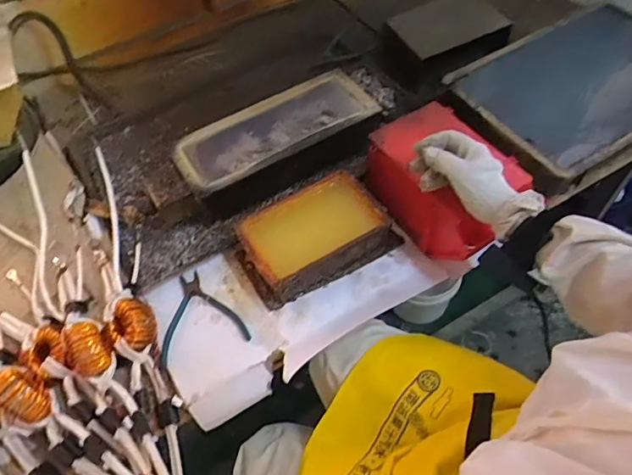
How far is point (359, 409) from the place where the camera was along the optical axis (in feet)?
2.088

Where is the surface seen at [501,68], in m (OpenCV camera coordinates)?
(0.422, -0.383, 1.071)

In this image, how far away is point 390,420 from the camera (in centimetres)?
63.2

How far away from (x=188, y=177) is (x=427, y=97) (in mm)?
449

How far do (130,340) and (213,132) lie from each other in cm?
36.8

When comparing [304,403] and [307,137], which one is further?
[304,403]

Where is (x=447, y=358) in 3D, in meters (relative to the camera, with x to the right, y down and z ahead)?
(0.182, 0.167, 0.653)

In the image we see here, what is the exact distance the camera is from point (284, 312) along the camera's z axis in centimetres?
69.0

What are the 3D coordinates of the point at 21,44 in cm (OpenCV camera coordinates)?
(-63.4, -41.5, 101.8)

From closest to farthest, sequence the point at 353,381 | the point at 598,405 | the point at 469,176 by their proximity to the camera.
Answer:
the point at 598,405 → the point at 469,176 → the point at 353,381

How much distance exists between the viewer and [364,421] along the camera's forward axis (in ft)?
2.078

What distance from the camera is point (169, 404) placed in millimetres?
629

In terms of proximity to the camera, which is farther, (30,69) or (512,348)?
(512,348)

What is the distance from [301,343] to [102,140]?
0.571 meters

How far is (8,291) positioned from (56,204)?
0.160 meters

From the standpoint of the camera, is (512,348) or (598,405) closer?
(598,405)

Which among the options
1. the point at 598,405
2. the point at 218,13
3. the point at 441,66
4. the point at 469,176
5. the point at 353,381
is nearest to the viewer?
the point at 598,405

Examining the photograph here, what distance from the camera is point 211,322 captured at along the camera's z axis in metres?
0.690

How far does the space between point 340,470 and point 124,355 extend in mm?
328

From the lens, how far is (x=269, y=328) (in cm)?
68.0

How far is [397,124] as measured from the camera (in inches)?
28.82

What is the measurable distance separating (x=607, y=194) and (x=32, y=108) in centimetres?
137.7

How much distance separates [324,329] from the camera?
26.16 inches
